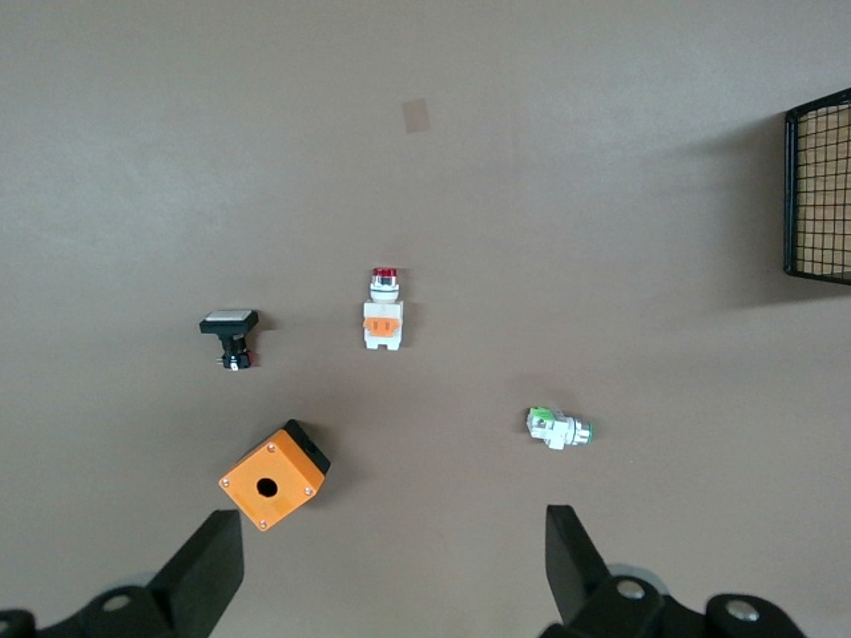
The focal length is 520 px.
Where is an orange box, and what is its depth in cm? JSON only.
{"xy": [282, 472], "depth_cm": 51.8}
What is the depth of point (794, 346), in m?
0.530
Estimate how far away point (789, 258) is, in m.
0.510
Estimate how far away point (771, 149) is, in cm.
49.2
